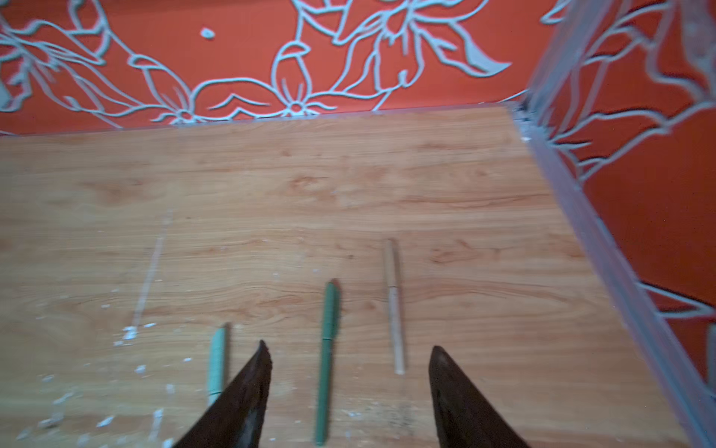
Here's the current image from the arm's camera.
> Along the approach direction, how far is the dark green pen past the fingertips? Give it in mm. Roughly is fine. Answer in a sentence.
Along the tool axis, the dark green pen sits beyond the tool tip by 145 millimetres.
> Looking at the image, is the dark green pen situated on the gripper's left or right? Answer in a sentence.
The dark green pen is positioned to the gripper's left.
